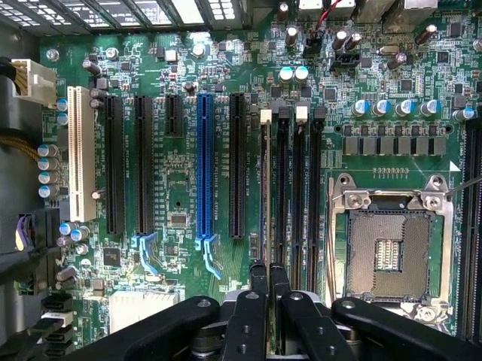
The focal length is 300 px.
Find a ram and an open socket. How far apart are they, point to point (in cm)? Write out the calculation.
Ram: at (265, 195), depth ≈ 18.9 cm
Open socket: at (392, 248), depth ≈ 18.5 cm
Offset across the image ≈ 8.6 cm
Depth offset = 18.9 - 18.5 = 0.4 cm
Total distance = √(offset across the image² + depth offset²) = √(8.6² + 0.4²) = 8.6 cm
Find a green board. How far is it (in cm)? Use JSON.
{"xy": [181, 188], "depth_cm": 19.6}
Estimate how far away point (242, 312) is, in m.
0.094
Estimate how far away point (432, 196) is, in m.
0.177
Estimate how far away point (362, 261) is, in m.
0.186
